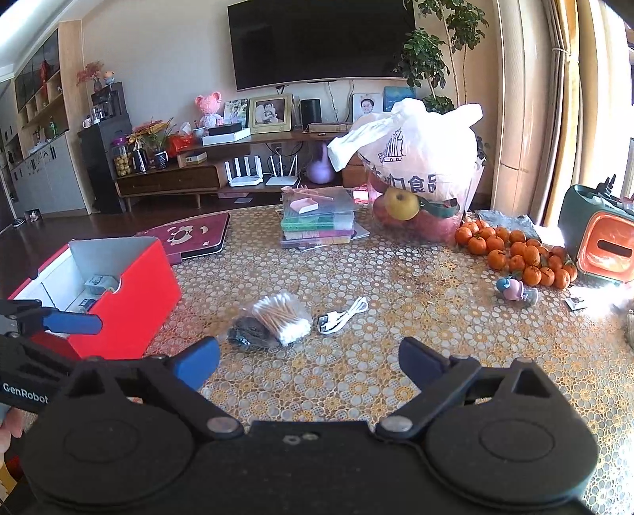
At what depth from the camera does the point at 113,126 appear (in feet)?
6.460

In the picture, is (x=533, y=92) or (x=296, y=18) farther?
(x=296, y=18)

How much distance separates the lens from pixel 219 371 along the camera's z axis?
1.069ft

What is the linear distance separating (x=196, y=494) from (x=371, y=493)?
0.029m

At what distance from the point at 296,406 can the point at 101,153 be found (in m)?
2.768

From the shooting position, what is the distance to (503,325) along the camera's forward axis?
337 millimetres

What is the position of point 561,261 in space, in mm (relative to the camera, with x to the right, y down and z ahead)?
(453, -17, 392)

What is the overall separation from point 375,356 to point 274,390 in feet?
0.398

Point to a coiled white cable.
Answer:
(342, 315)

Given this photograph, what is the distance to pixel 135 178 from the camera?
2.067 meters

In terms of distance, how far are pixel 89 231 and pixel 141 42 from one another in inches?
69.32

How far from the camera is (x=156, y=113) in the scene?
2.017 meters

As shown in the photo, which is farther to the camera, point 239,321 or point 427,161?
point 427,161

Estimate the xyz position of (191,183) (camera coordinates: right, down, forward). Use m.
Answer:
(-0.860, -0.628, 1.951)

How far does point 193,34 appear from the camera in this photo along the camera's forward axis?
5.096 ft

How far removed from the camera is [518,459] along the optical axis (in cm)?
3.7

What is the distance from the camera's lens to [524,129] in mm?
1087

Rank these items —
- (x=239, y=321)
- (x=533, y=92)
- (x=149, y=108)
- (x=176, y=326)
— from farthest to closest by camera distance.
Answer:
(x=149, y=108), (x=533, y=92), (x=176, y=326), (x=239, y=321)

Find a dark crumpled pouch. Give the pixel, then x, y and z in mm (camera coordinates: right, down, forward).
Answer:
(248,336), at (-73, 77, 333)
